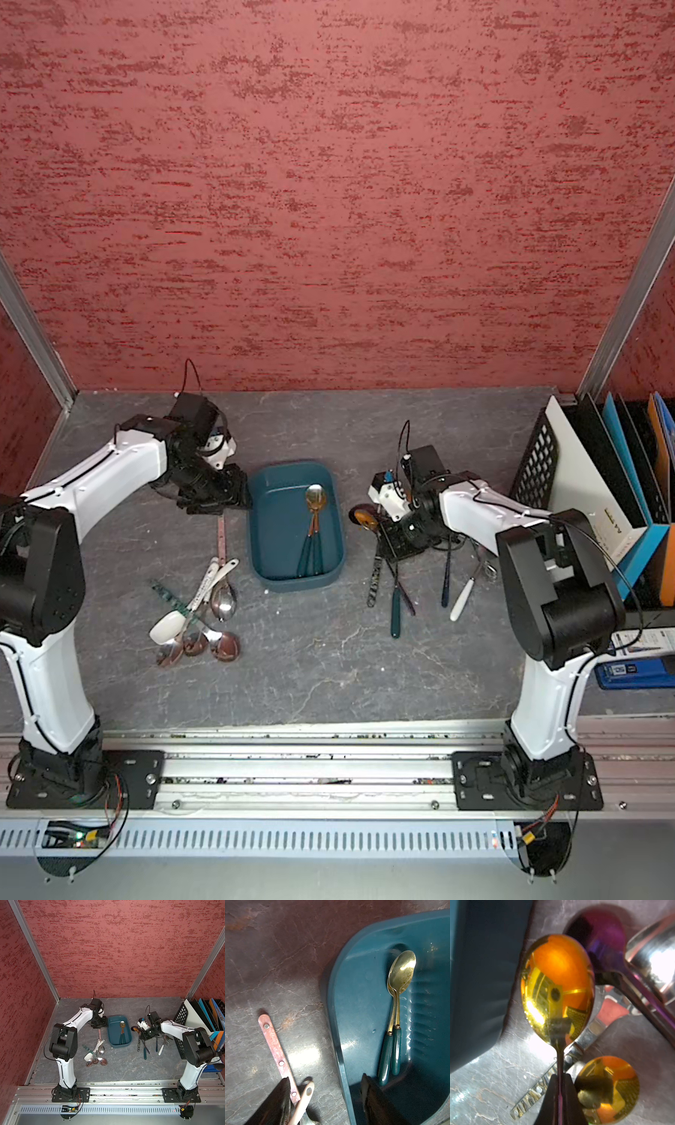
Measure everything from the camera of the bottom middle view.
1. Which side would I find the pink-handled spoon near 276,1048 on relative to my fingers, left or right?
a: left b: right
a: left
2. Give the along-axis distance from the fingertip plane to the pink-handled spoon near 276,1048.
a: 1.6 centimeters b: 2.8 centimeters c: 4.8 centimeters
c: 4.8 centimeters
